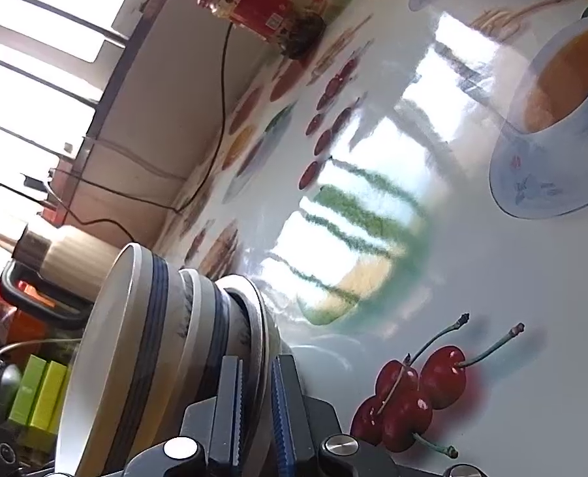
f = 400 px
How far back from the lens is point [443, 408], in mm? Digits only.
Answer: 103
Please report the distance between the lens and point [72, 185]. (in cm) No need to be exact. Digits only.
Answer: 75
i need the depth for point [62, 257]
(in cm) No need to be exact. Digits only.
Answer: 59
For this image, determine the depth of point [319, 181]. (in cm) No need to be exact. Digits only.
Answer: 24
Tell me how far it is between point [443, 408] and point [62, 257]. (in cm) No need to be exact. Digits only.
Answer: 65
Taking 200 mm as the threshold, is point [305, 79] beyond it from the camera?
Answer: Yep.
